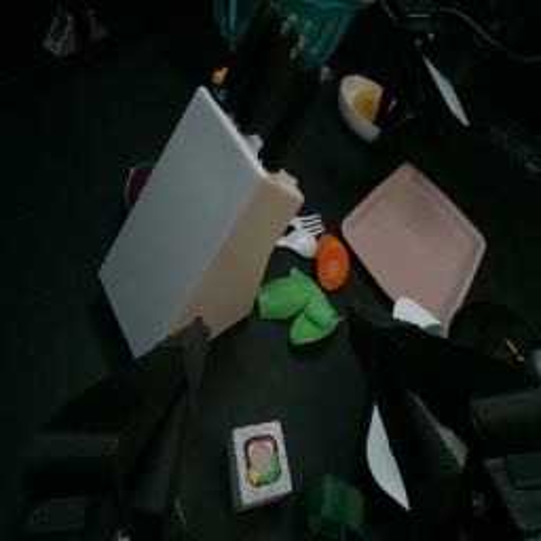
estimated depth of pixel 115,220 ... 36.1 cm
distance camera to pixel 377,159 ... 56.5 cm
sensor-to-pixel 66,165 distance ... 37.2 cm
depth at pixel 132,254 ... 27.3 cm
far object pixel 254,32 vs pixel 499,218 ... pixel 499,218
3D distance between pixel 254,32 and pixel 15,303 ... 26.3 cm
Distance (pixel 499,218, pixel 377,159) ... 25.3 cm
